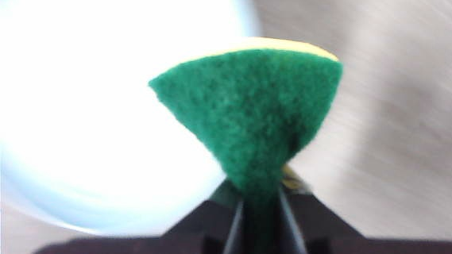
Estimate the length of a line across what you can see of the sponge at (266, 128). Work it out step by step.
Actual size ≈ 4.2 cm
Endpoints: (218, 160), (337, 84)
Size in pixels = √((337 − 218)² + (160 − 84)²) = 141 px
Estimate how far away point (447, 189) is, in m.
0.222
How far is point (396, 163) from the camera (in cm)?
23.4
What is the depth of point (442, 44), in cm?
24.7
